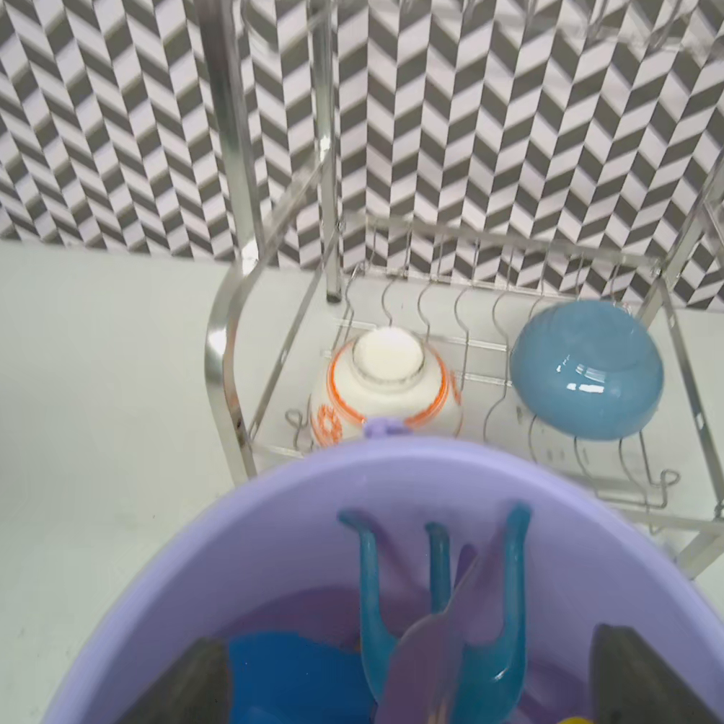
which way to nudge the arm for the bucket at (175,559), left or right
Left.

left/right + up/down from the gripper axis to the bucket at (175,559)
Shift 6.3cm left and 2.4cm down.

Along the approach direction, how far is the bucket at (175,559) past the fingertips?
The bucket at (175,559): 4.4cm.

